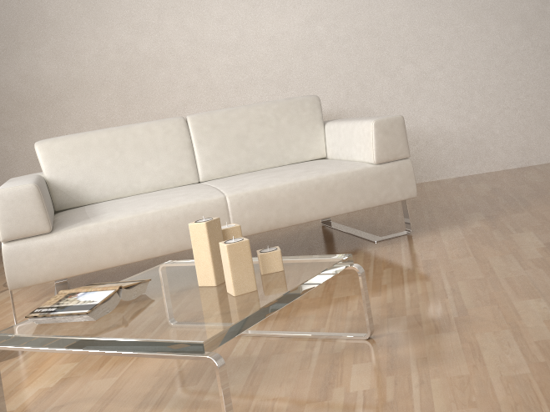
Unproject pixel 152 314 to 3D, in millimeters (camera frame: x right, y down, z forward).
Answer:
(-312, 270, 1969)

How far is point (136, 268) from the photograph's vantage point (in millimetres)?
3920

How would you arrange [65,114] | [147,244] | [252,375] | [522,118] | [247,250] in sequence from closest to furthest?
[247,250] < [252,375] < [147,244] < [522,118] < [65,114]

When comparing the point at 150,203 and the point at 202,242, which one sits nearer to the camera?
the point at 202,242

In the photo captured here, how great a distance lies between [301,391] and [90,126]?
389 centimetres

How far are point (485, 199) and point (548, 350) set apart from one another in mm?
2249

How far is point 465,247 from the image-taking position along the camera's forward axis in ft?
10.1

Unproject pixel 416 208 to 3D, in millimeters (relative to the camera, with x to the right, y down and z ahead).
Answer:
(809, 12, 4180)

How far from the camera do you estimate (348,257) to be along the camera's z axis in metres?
2.20

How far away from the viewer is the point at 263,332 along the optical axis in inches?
96.5

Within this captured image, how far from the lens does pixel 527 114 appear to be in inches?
194

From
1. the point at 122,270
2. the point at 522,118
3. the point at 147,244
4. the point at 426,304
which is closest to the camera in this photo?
the point at 426,304

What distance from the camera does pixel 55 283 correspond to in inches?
152

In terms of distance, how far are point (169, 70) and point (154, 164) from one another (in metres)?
1.79

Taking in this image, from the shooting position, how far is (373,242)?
3.51 metres

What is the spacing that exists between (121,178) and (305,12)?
2.11 meters

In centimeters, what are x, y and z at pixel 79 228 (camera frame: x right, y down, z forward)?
(-77, 8, 299)

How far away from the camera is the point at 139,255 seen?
10.0ft

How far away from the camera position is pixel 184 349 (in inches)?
66.5

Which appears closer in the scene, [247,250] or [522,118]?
[247,250]

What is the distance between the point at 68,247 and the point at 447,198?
2.27 m

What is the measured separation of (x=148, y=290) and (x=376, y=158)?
1429mm

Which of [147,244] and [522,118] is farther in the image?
[522,118]
